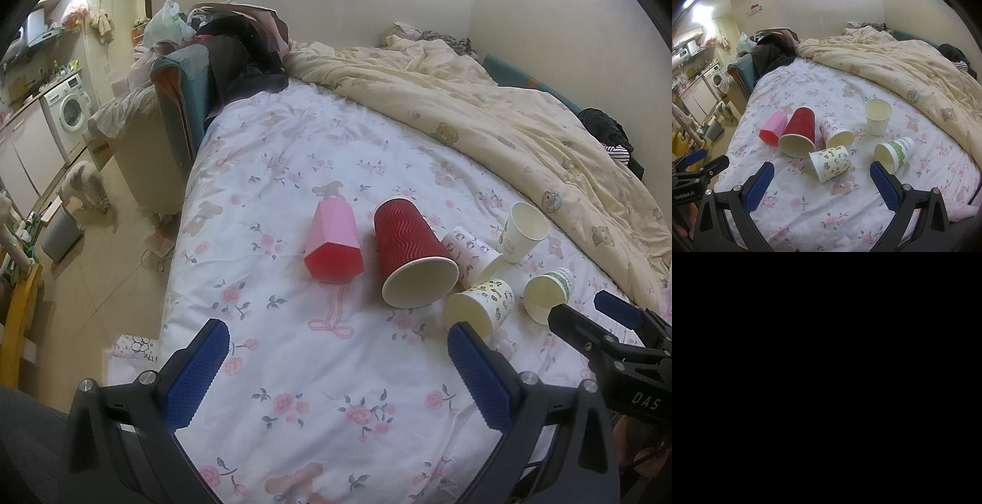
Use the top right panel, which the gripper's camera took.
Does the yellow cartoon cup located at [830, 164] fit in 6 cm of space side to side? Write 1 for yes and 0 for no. 0
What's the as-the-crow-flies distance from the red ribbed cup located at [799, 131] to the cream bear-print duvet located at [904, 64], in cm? Approximately 60.1 cm.
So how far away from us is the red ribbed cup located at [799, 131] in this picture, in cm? Approximately 24.9 cm.
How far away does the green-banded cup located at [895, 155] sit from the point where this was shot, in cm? Approximately 18.8 cm.
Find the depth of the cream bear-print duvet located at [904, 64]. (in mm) Approximately 431 mm.
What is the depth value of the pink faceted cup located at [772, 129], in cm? Approximately 29.3 cm.
